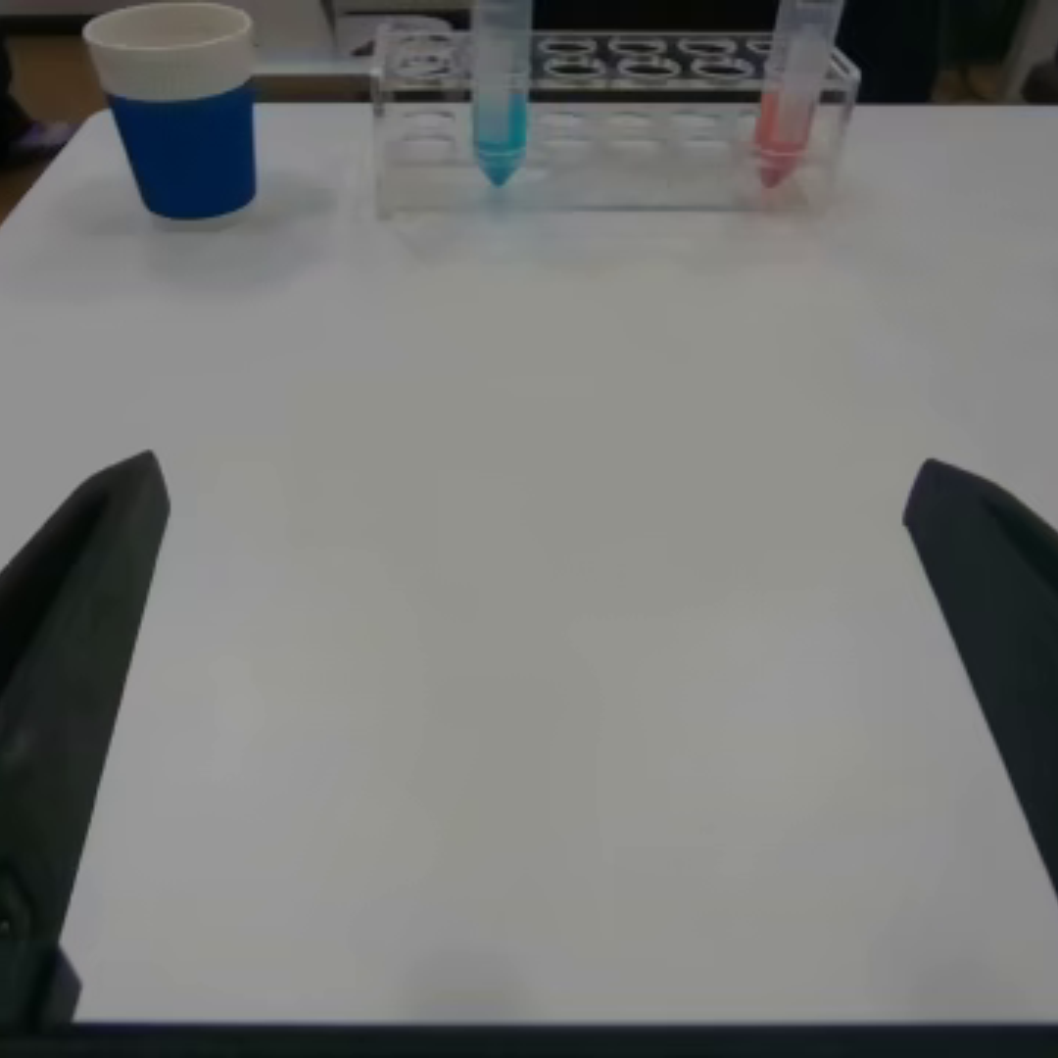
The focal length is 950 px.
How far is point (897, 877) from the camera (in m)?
0.231
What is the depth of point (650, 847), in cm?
23.7
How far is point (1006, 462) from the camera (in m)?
0.350
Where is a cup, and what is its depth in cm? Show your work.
Pixel: (207, 163)
Edge pixels: (113, 113), (251, 113)
Apparent size = 251 - 113 = 138 px
Physical size ≈ 6.4 cm
Distance from the camera = focal length · physical size / apparent size = 950 · 6.4 / 138 = 44.1 cm
